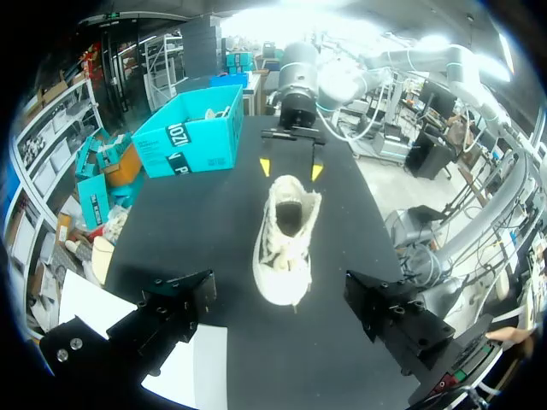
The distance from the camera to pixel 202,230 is 36.2 cm.
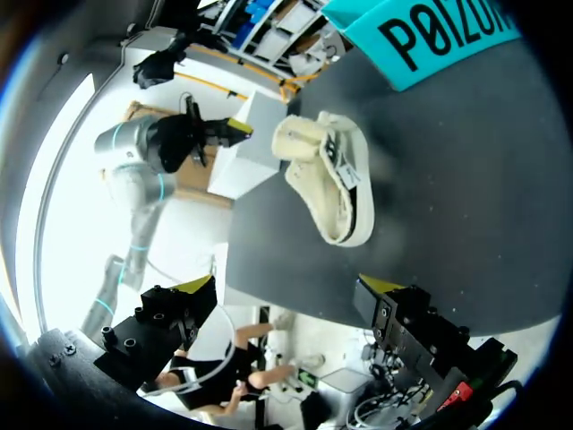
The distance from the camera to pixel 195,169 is 144.7 cm.
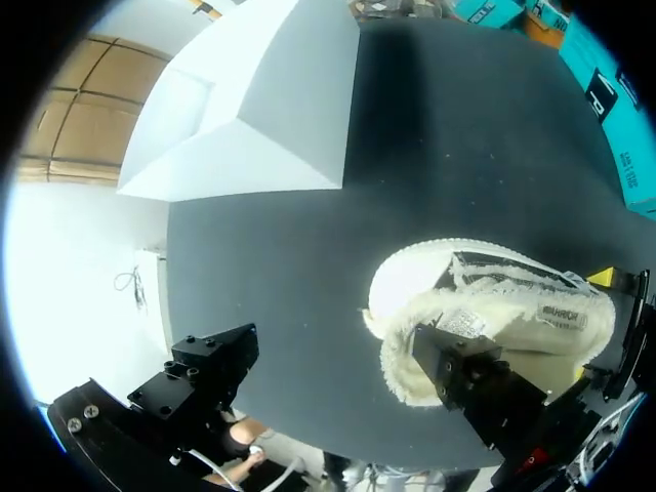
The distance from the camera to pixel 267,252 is 24.7 cm.
